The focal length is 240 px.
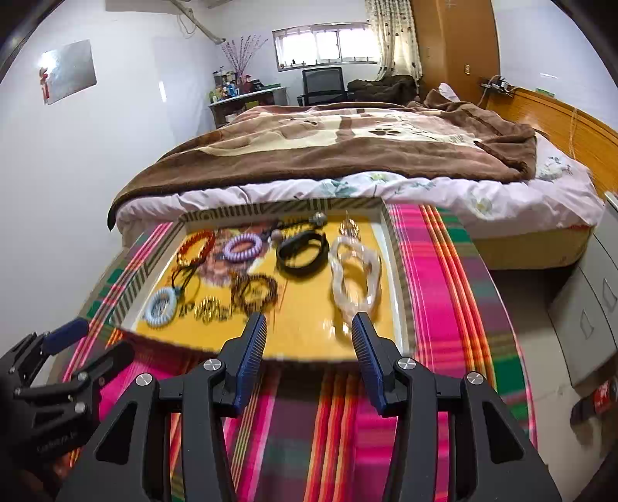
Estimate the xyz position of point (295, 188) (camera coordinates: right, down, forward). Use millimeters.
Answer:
(-27, -167, 542)

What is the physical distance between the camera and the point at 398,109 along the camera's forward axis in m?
1.404

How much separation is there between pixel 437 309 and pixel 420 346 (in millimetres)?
47

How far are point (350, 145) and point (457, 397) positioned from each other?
0.800 m

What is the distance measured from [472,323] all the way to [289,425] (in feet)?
0.633

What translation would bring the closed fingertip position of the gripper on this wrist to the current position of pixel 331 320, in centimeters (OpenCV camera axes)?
(2.2, 2.1, 9.0)

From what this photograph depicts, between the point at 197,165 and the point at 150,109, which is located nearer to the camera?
the point at 197,165

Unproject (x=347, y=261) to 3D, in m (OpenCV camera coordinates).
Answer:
(0.046, 0.002, 0.273)

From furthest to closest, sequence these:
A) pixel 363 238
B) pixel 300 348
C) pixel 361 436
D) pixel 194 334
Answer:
pixel 363 238 → pixel 194 334 → pixel 300 348 → pixel 361 436

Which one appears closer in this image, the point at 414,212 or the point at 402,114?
the point at 414,212

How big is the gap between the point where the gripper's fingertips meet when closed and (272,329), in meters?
0.101

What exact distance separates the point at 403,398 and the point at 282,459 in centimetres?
13.4

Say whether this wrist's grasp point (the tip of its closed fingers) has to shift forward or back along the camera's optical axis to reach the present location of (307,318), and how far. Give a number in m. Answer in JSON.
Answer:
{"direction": "forward", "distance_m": 0.094}

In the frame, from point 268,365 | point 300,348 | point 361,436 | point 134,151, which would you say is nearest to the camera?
point 361,436

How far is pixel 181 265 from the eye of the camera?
11.67 inches

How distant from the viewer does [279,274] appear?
270 millimetres

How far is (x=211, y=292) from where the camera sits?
0.863 ft

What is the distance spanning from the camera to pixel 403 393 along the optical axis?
0.066 m

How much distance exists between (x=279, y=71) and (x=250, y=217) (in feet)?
8.541

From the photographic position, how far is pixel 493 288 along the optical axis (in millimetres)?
212

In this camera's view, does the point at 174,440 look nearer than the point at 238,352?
No

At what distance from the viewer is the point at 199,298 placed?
0.849ft

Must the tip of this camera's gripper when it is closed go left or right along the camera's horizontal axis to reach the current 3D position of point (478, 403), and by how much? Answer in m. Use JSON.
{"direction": "right", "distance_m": 0.054}

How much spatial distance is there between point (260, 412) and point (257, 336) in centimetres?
11.1

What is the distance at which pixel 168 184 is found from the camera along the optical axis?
0.615 meters

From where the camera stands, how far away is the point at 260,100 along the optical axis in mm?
2036

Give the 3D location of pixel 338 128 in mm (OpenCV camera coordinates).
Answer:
(142, -596, 963)
